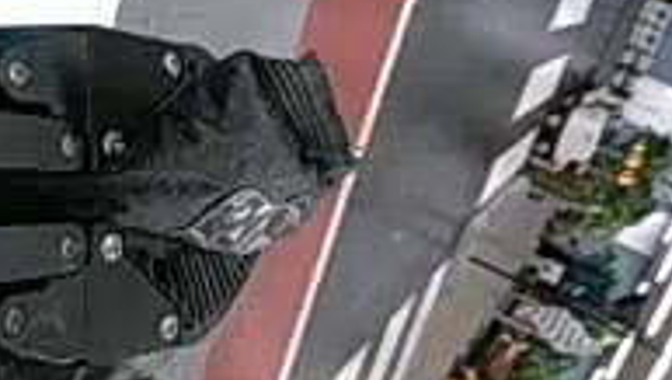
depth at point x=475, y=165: 20.8 feet
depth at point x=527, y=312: 39.5 feet
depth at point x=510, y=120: 22.6 feet
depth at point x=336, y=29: 9.7 feet
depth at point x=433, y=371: 30.1 feet
